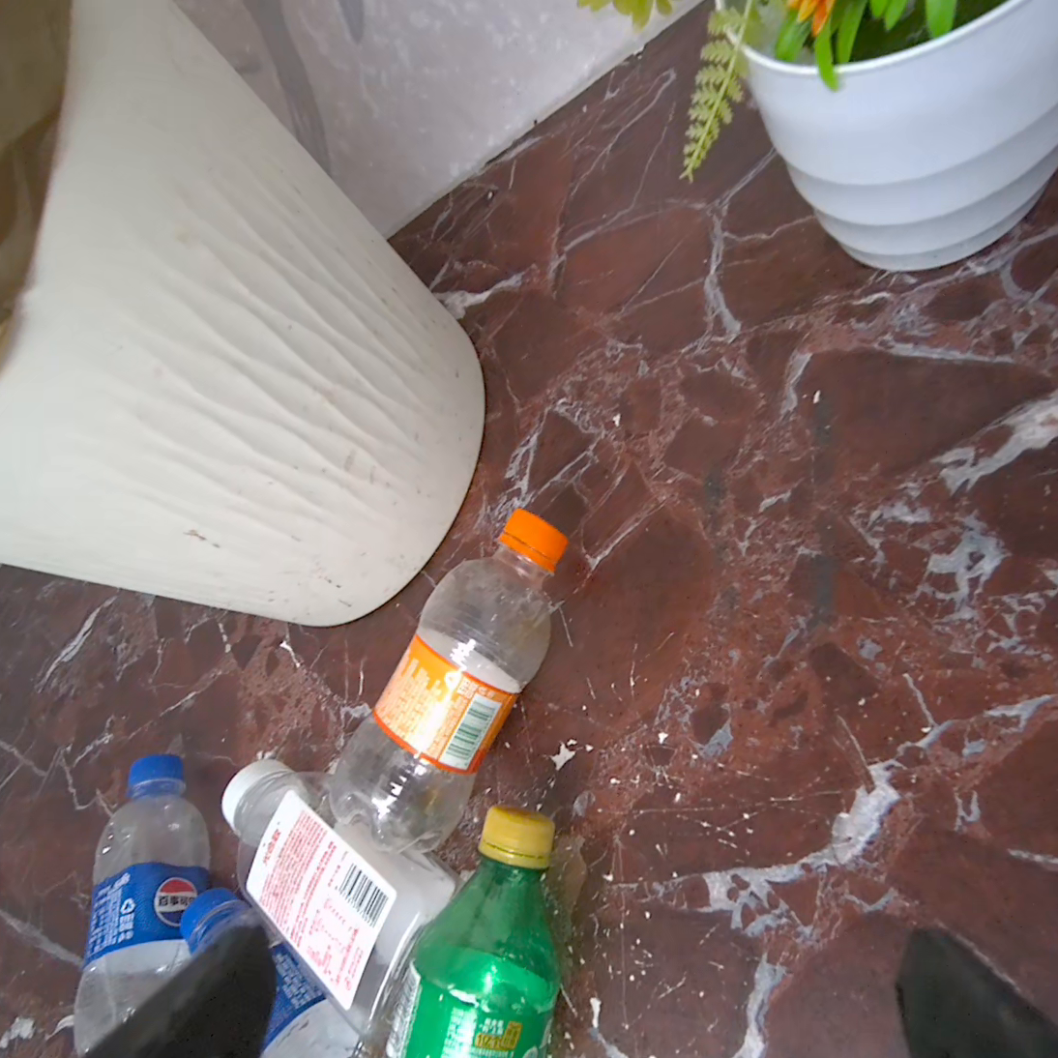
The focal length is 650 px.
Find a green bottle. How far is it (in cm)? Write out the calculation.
Position in the image: (475, 1009)
Opposite edges: (405, 977), (555, 1003)
Size in pixels = √((555 - 405)² + (1003 - 977)²) = 152 px
Physical size ≈ 5.9 cm
Distance = focal length × physical size / size in pixels = 650 × 5.9 / 152 = 25.2 cm
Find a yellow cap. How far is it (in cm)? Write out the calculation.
Position in the image: (519, 832)
Opposite edges: (483, 830), (552, 844)
Size in pixels = √((552 - 483)² + (844 - 830)²) = 70 px
Physical size ≈ 2.9 cm
Distance = focal length × physical size / size in pixels = 650 × 2.9 / 70 = 26.9 cm
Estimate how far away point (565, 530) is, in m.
0.348
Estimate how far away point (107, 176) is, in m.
0.207
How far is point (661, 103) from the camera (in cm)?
39.4
